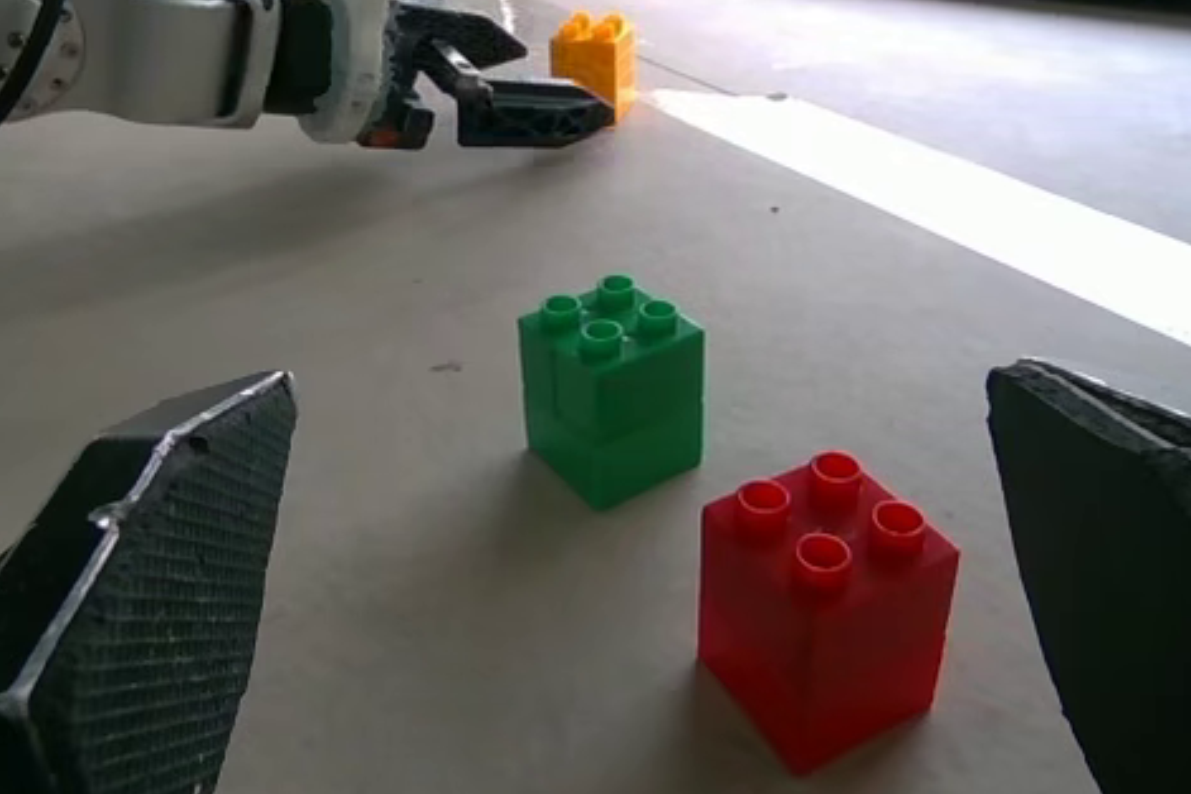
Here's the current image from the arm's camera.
Q: will need to grip the green cube seen at <610, 357>, how wide is it
A: 0.043 m
Q: What depth would a depth sensor at the camera report for the green cube seen at <610, 357>?
A: 0.220 m
Q: How far is the red cube seen at <830, 580> located from the green cube seen at <610, 357>?
A: 0.077 m
